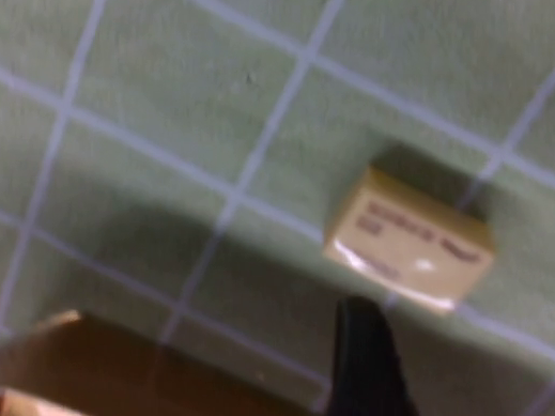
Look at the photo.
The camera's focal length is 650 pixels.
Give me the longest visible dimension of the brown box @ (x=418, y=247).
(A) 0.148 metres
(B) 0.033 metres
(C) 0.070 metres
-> (B)
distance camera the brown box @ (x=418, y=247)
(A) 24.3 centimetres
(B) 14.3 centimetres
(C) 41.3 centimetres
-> (B)
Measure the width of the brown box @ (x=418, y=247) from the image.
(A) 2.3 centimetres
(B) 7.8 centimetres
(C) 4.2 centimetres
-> (A)
